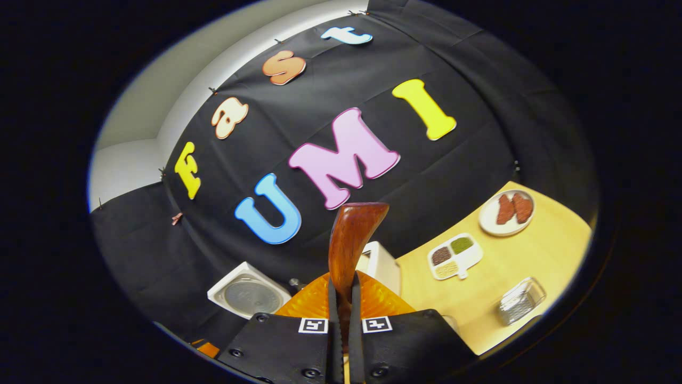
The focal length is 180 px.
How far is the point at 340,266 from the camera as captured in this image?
104 mm

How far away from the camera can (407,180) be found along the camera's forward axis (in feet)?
2.058

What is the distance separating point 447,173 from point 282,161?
0.691 m

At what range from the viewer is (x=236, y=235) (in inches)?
31.42

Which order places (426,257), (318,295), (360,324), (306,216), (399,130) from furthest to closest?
(306,216) → (399,130) → (426,257) → (318,295) → (360,324)

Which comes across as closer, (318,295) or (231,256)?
(318,295)

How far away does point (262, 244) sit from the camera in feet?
2.622

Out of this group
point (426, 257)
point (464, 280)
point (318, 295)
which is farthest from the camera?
point (426, 257)

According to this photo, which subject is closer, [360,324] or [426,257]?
[360,324]

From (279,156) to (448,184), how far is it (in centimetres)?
72.2

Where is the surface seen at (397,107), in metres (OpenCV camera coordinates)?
(0.223, -0.396, 0.564)

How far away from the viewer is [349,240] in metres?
0.103

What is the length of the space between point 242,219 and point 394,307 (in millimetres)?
894

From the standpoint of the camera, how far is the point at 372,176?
25.41 inches

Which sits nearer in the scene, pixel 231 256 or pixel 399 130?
pixel 399 130

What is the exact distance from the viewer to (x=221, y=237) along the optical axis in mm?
795

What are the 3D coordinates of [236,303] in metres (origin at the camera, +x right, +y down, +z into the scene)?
(-0.366, 0.424, 0.390)

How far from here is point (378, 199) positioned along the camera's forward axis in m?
0.664

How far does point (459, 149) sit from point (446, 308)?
647 millimetres

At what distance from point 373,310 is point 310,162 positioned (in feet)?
2.119

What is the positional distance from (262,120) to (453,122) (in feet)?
2.759

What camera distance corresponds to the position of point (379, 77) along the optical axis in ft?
1.768

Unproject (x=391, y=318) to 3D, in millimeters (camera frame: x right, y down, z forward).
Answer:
(26, 71, 63)
